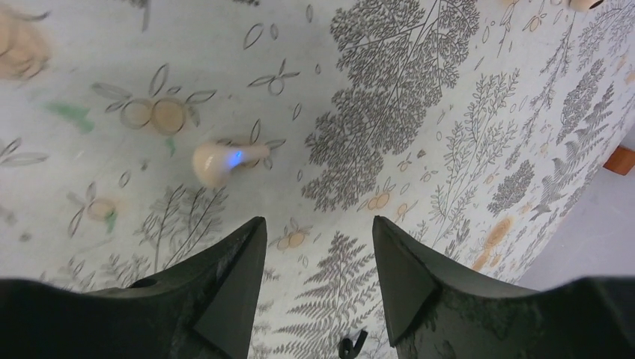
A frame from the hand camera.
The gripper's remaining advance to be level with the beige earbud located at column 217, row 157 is 1.0cm.
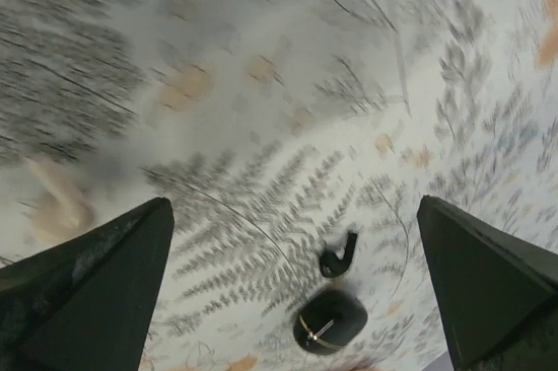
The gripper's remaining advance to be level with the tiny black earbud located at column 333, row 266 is 2.6cm.
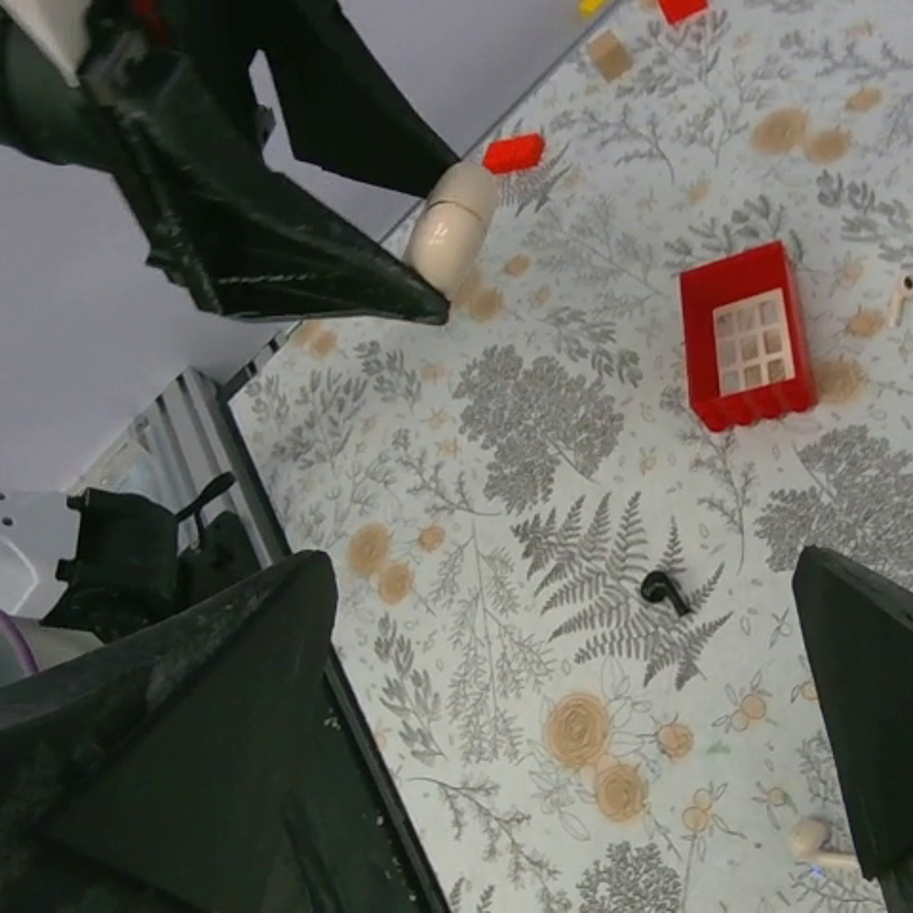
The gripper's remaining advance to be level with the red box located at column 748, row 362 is 28.0cm.
